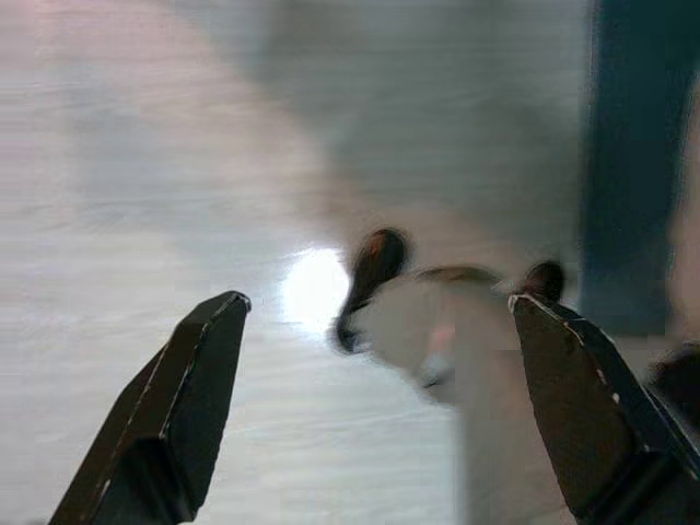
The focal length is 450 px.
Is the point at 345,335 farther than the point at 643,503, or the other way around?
the point at 345,335

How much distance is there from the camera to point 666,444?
65mm

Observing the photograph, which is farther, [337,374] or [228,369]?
[337,374]

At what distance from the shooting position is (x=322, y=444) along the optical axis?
708mm

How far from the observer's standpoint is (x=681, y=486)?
67 millimetres

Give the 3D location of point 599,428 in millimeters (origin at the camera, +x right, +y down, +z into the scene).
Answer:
(42, 29, 75)

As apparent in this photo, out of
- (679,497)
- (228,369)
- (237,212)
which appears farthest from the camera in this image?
(237,212)

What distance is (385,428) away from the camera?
70.8cm

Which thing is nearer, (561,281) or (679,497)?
(679,497)

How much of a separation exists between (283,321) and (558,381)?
597 mm

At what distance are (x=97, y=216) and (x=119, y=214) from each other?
0.103 ft

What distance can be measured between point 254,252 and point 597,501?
608 millimetres

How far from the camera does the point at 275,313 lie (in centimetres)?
66.1

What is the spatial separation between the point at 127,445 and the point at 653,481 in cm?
7.9

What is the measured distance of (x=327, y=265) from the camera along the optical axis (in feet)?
2.142

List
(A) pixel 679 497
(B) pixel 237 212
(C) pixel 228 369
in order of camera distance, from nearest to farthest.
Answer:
(A) pixel 679 497 → (C) pixel 228 369 → (B) pixel 237 212

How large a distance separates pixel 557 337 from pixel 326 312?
585mm

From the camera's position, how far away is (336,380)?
0.684 meters

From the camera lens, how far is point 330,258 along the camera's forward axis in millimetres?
651

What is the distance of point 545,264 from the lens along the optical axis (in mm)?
678

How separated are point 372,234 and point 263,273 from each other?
171mm

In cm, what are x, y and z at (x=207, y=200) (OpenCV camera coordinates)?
(-21.3, -8.6, 63.7)

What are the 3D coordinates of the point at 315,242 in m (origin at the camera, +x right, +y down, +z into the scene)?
(-0.058, -0.026, 0.647)
